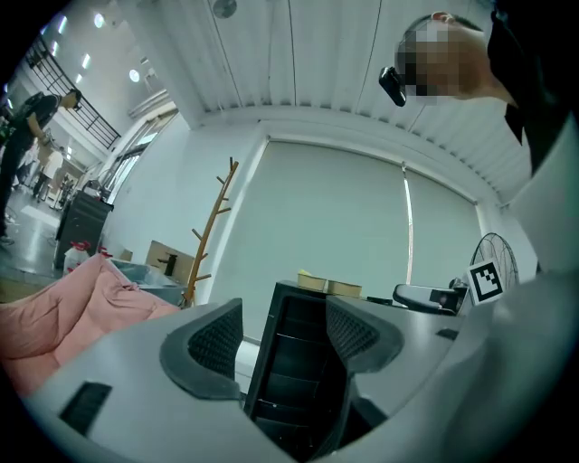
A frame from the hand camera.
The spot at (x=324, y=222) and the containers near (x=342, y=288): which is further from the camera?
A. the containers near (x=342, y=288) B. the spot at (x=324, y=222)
B
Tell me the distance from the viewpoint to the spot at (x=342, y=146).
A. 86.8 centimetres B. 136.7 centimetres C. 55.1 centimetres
B
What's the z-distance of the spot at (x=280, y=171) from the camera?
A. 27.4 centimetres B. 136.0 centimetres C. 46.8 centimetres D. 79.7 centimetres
B
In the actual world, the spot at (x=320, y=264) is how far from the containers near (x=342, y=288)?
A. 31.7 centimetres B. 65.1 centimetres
B
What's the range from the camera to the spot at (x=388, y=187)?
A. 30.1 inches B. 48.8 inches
B
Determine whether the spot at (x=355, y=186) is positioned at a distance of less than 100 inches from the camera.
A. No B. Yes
B
